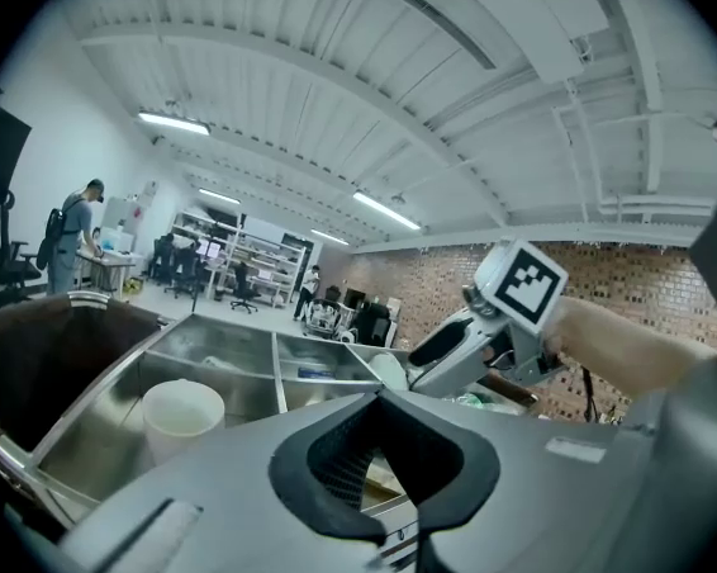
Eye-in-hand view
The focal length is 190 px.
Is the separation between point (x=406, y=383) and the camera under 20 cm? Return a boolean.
false
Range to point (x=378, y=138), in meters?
approximately 1.722 m
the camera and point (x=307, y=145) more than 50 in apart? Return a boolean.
true
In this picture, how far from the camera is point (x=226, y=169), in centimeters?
approximately 296.0 cm
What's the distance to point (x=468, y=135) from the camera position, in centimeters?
approximately 127.8 cm
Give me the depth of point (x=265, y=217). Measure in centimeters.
approximately 394.7 cm
